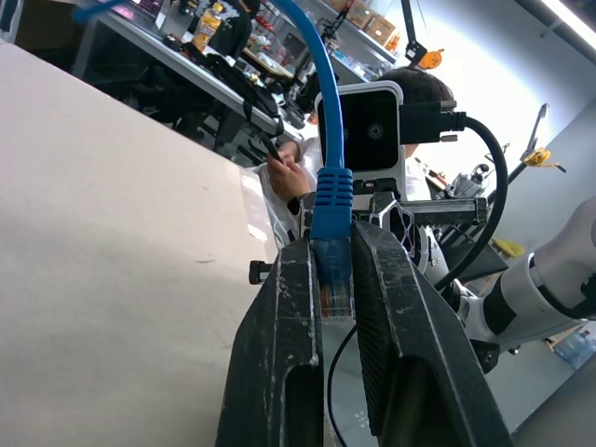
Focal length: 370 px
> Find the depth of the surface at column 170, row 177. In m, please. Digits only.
0.449
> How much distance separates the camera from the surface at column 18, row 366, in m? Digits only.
0.190
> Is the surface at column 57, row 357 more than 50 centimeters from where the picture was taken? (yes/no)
No.
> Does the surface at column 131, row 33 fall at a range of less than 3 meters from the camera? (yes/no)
Yes.
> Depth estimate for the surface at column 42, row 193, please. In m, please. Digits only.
0.294
